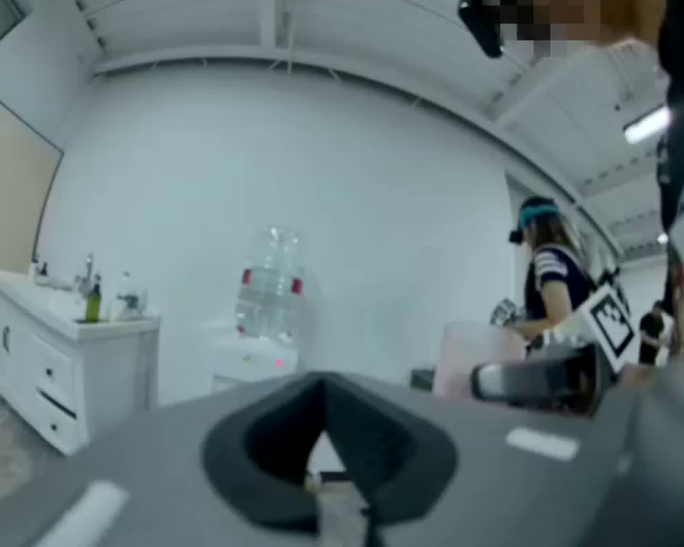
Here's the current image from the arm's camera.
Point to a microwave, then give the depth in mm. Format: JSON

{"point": null, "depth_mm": null}

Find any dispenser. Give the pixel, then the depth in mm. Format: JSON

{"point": [258, 362], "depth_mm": 638}

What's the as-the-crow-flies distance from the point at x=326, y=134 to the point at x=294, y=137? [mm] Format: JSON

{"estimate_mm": 211}

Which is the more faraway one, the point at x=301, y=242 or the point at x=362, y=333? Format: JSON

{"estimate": "point at x=362, y=333"}

